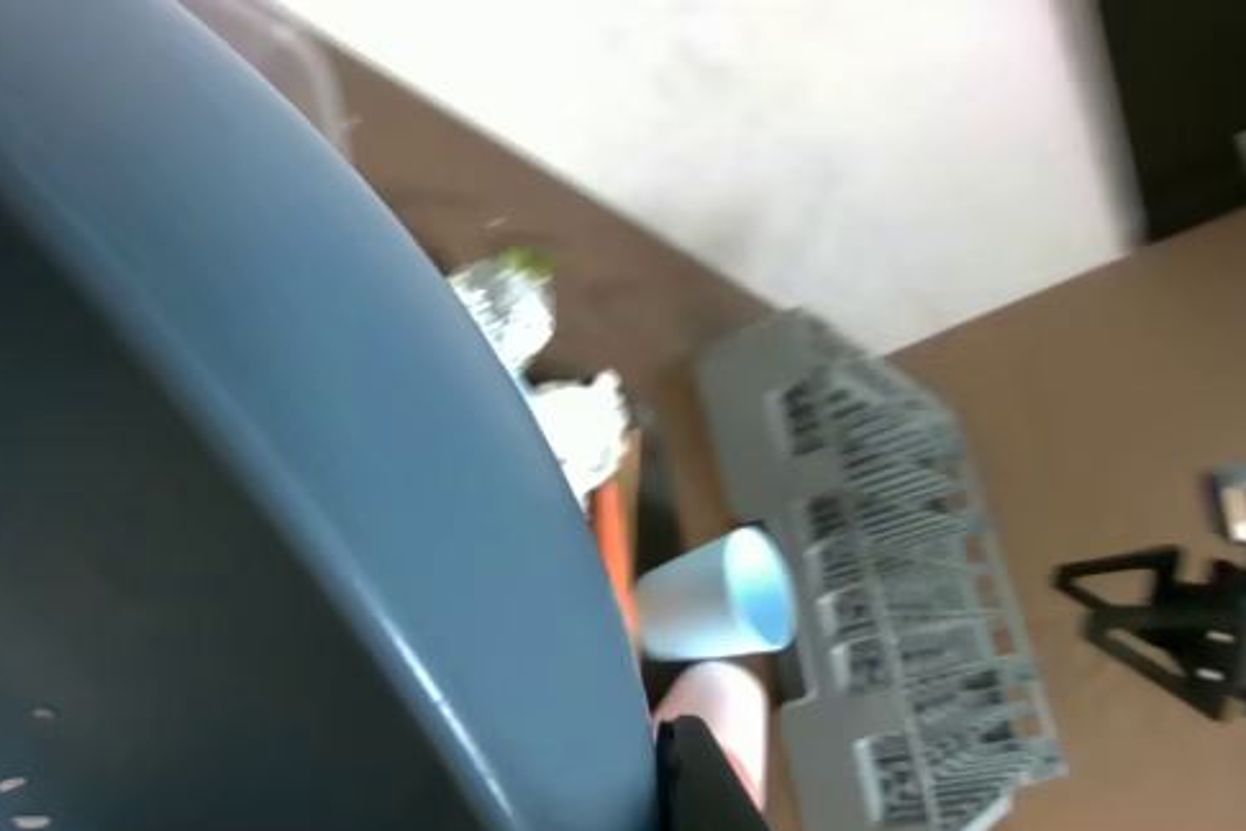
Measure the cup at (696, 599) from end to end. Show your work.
Actual size ≈ 9.9 cm
Edges: (638, 609), (789, 584)
Size in the image = sqrt((789 - 638)^2 + (609 - 584)^2) = 153 px
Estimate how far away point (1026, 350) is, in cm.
110.5
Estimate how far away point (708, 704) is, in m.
0.48
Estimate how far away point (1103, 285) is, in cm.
105.8
